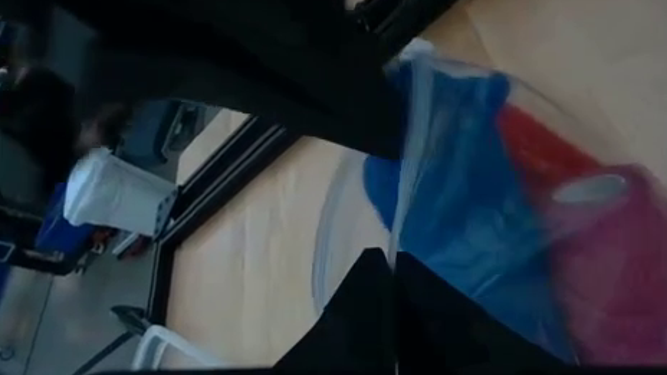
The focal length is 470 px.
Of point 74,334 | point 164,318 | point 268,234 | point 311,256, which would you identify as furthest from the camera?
point 74,334

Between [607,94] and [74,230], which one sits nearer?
[607,94]

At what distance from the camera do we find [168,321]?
56.4 cm

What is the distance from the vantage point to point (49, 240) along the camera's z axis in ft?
9.019

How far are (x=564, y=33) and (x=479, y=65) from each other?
0.060m

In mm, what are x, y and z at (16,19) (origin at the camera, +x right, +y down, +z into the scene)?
(-68, -36, 103)

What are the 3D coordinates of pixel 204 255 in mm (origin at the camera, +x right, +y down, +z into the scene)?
(-150, 79, 552)

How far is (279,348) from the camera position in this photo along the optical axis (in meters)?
0.386

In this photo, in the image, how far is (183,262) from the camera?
1.938ft

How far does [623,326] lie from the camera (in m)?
0.178

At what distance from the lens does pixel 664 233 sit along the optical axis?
7.56 inches

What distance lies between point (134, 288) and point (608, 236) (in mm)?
2909

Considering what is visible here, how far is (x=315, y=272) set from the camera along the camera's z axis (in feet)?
1.249

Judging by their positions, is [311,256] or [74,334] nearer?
[311,256]

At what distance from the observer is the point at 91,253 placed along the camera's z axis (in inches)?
143.14

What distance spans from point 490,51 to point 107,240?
10.848 ft

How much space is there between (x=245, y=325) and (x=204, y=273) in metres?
0.122
